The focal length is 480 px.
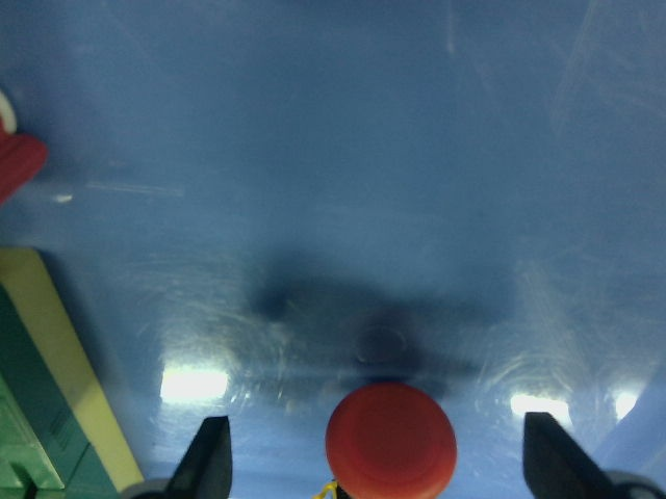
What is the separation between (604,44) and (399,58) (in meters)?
0.04

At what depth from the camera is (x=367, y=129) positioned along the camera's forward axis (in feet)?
0.35

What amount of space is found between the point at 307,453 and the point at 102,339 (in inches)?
3.42

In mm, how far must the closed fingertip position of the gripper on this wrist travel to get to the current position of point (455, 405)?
29

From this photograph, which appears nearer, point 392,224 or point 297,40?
point 297,40

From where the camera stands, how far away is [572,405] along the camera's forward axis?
0.16m

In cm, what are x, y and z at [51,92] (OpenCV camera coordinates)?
(-6.1, -3.4, 10.3)

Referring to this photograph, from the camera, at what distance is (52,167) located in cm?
11.4

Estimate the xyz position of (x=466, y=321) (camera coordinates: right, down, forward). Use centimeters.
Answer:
(3.8, 2.1, 14.1)

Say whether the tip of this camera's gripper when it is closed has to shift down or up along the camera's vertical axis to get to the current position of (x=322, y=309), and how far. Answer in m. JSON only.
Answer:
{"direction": "up", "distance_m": 0.041}

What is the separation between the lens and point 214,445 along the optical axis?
128mm

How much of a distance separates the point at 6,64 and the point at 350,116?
7.2 cm

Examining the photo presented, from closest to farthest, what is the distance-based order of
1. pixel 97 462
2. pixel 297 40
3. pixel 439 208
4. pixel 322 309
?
pixel 297 40, pixel 439 208, pixel 322 309, pixel 97 462

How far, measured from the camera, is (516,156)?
110 mm

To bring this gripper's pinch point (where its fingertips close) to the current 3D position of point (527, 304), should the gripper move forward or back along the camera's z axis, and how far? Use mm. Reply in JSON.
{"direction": "back", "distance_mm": 24}

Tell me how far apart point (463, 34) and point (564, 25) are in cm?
1.9

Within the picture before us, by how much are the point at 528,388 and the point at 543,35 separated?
11.1 centimetres

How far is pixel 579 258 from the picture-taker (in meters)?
0.13

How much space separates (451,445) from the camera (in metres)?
0.14

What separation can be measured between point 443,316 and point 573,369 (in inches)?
1.93

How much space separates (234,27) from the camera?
95 millimetres

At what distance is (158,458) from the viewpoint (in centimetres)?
18.9

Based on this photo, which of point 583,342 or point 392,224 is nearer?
point 392,224

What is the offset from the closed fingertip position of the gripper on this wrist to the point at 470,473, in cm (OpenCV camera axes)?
(4.1, 3.0, 3.0)

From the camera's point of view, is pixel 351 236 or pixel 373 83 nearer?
pixel 373 83

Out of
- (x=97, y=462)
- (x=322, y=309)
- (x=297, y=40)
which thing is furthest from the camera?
(x=97, y=462)

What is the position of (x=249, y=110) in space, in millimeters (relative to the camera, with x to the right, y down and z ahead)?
(-19, -31, 105)
